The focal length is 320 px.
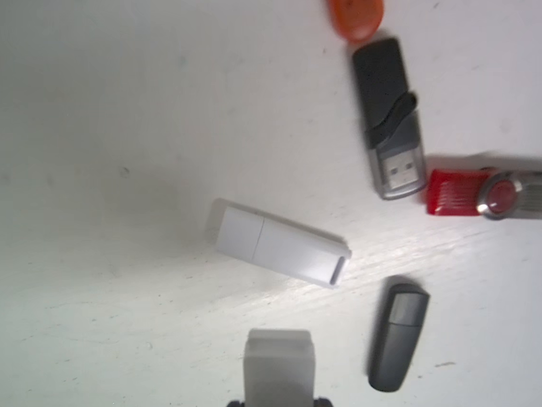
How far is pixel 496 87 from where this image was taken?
0.406 ft

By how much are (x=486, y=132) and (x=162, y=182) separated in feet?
0.433

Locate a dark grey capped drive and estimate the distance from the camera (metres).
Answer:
(397, 336), 0.141 metres

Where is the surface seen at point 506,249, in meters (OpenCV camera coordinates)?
(0.106, 0.020, 0.139)

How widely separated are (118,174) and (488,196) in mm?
147

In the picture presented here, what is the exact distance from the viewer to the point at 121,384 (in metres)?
0.156

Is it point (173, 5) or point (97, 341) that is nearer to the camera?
point (173, 5)

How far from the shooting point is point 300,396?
0.256 ft

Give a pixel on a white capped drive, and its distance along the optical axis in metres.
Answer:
(279, 242), 0.133 metres

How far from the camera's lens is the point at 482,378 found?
0.507 feet

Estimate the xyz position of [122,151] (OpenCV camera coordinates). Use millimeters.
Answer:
(-58, -18, 131)

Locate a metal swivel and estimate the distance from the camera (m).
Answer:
[494,195], 0.122 m

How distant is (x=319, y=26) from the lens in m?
0.120

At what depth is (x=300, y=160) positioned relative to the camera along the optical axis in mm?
131

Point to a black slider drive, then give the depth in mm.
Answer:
(387, 113), 120 mm

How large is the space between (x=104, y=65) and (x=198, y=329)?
109 mm

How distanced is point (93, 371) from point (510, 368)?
0.209 meters

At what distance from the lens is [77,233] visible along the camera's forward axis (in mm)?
139

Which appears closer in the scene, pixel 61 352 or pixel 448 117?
pixel 448 117

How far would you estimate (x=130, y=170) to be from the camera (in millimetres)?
133
